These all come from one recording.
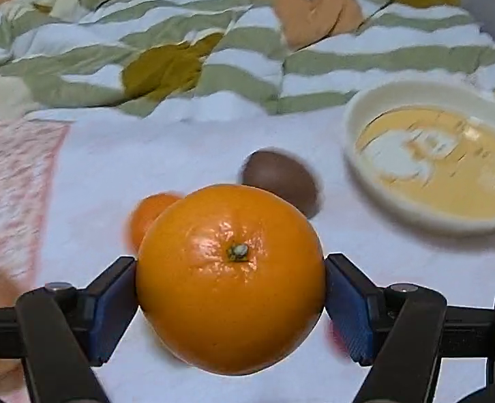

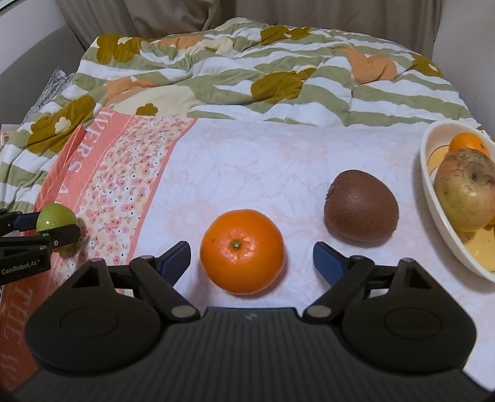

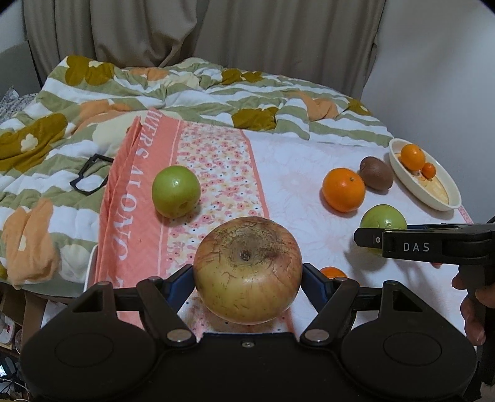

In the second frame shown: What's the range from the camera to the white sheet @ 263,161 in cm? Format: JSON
{"answer_cm": 22.9}
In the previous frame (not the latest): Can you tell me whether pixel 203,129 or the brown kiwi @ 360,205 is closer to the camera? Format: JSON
{"answer": "brown kiwi @ 360,205"}
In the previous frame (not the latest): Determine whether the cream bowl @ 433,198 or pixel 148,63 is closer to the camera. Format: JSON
{"answer": "cream bowl @ 433,198"}
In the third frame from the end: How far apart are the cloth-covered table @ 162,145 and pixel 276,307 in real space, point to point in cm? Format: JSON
{"answer_cm": 35.9}
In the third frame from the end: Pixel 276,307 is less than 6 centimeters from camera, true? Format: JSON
{"answer": false}
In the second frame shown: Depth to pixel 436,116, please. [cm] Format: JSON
{"answer_cm": 48.9}
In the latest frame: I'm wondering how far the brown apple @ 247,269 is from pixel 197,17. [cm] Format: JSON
{"answer_cm": 137.2}
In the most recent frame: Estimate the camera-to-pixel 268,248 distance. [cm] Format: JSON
{"answer_cm": 13.0}
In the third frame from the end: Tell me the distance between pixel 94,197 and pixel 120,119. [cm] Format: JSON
{"answer_cm": 42.0}
